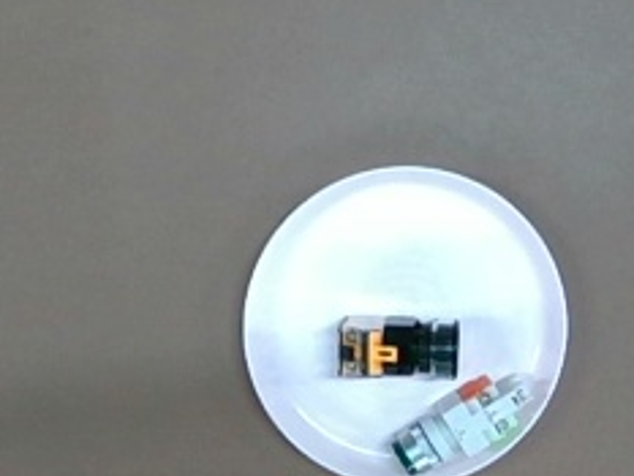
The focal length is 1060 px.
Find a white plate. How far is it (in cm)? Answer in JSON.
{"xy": [420, 243], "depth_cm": 61.0}
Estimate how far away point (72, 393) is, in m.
0.63
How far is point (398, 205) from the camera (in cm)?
60.7
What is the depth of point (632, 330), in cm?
61.6
